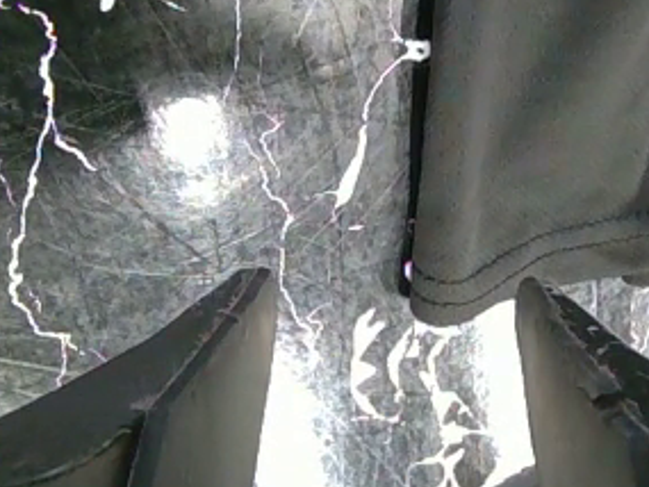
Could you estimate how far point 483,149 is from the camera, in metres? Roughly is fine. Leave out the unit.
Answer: 0.21
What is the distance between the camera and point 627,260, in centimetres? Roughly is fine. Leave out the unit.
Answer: 24
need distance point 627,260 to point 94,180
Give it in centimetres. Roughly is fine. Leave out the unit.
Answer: 14
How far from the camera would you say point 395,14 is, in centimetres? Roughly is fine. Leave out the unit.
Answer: 18
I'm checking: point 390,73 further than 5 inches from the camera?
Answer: Yes
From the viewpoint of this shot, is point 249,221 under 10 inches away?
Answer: Yes
